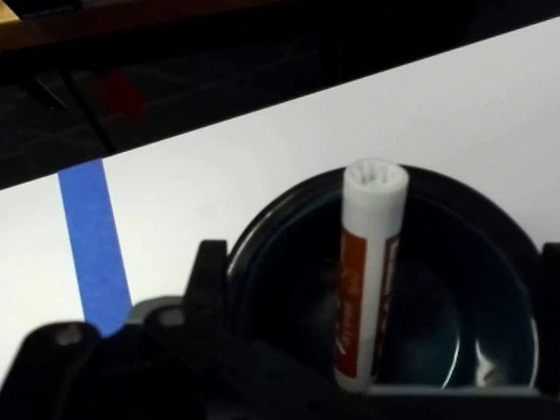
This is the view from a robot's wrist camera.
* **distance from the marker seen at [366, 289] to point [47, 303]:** 6.7in.
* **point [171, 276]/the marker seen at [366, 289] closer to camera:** The marker seen at [366, 289].
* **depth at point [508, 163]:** 10.7in.
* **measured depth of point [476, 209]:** 7.1in.
